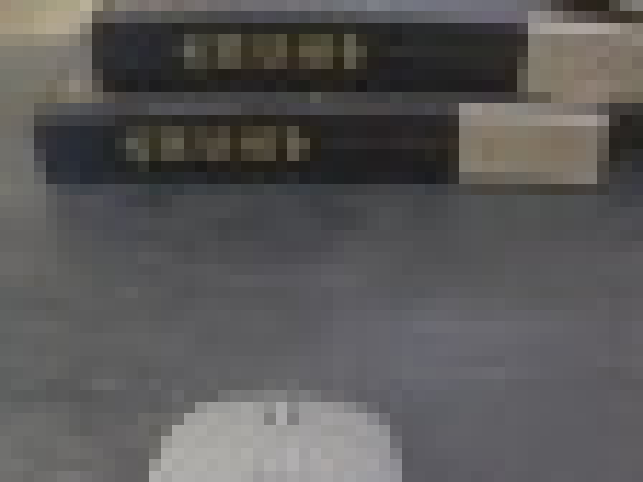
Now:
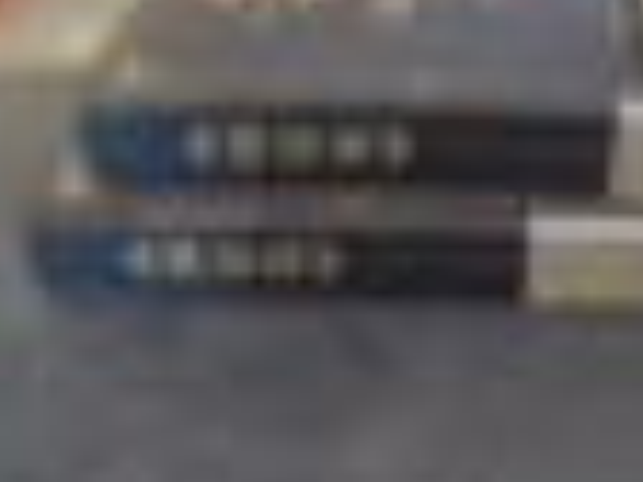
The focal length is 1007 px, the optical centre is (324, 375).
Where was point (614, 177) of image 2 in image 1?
[525, 80]
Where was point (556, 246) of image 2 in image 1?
[481, 128]
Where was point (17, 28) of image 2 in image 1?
out of view
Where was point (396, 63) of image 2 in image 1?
out of view
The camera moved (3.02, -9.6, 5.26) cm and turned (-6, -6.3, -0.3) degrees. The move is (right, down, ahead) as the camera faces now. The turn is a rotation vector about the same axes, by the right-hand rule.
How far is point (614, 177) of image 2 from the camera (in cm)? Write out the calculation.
Match in image 1: (525, 80)
Lens distortion: too large to triangulate
Depth ≈ 31.2 cm
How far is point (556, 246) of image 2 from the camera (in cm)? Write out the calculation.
Match in image 1: (481, 128)
Lens distortion: too large to triangulate
Depth ≈ 31.6 cm
